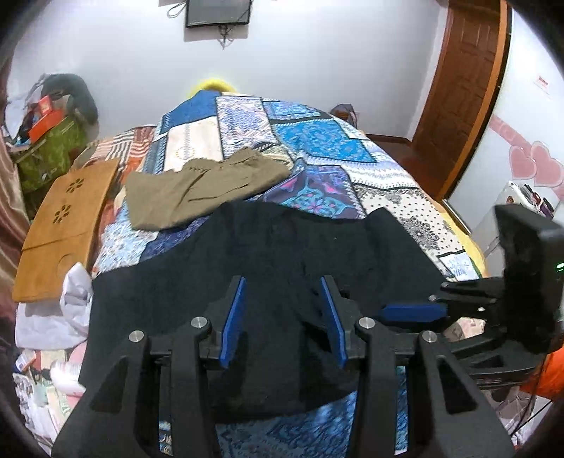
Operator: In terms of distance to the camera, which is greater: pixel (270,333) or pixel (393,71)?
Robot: Pixel (393,71) is further.
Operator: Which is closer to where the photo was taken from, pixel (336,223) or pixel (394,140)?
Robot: Pixel (336,223) is closest.
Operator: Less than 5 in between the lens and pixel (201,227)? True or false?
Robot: false
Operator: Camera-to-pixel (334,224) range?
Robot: Roughly 11.2 in.
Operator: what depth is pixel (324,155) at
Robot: The camera is 20.5 in from pixel (324,155).
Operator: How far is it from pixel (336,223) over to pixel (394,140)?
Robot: About 94.6 in.
